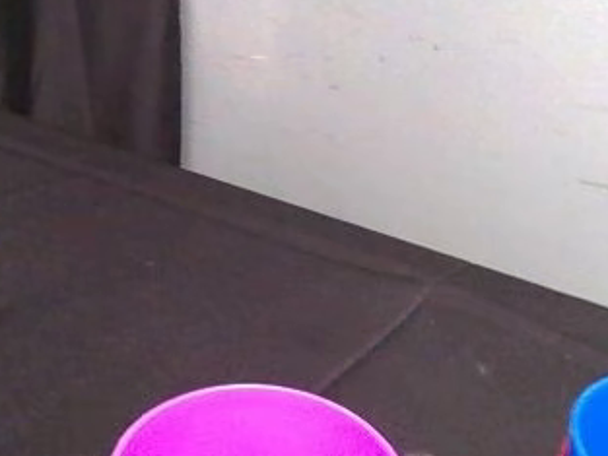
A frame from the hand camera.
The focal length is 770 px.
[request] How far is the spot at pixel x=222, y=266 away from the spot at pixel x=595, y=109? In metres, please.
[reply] 0.390 metres
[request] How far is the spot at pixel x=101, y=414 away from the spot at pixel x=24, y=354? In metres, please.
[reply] 0.058 metres
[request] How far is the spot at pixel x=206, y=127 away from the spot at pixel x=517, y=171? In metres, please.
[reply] 0.366 metres
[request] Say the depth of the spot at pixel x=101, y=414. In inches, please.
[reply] 11.7 inches
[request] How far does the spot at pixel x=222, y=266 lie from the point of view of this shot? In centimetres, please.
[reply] 41.7 centimetres
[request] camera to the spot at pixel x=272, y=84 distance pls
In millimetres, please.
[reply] 834 millimetres
